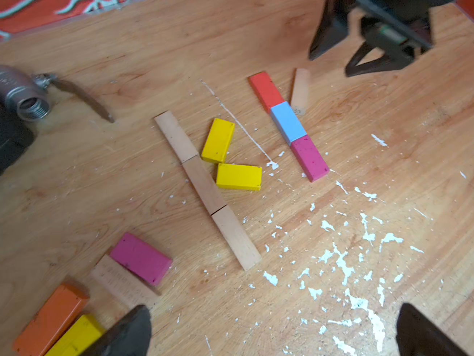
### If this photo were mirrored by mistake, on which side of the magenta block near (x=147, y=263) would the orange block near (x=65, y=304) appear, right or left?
Right.

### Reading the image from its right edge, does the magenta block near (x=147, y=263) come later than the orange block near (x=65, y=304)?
No.

